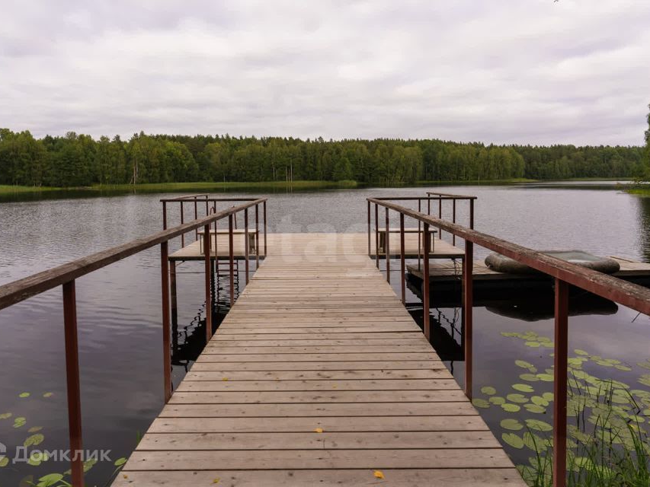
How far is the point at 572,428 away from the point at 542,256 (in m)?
2.57

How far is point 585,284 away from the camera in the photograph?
4.79ft

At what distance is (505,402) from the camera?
448cm

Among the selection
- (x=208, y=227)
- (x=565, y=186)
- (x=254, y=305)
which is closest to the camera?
(x=208, y=227)

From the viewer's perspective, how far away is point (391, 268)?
11.2 m

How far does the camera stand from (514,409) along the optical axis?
4.31 m

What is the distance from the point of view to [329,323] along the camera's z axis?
4227mm

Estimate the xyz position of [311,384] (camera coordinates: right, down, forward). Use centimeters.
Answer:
(-8, 81, 285)

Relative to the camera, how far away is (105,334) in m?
6.89

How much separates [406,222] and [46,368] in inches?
670

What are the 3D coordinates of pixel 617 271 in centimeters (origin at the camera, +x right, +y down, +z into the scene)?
(507, 48, 866)

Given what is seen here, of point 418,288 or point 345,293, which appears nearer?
point 345,293

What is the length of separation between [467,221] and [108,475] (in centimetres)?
2104

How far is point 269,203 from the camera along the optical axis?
33.5 metres

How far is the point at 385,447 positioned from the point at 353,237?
8510 mm

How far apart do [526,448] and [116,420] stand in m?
3.45

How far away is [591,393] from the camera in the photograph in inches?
177

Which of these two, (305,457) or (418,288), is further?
(418,288)

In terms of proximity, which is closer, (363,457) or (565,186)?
(363,457)

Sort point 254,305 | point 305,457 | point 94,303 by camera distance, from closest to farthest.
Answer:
1. point 305,457
2. point 254,305
3. point 94,303

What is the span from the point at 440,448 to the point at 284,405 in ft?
2.75

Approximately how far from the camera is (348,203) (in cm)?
3308

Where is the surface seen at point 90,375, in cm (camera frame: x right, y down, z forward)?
(-263, 148, 552)
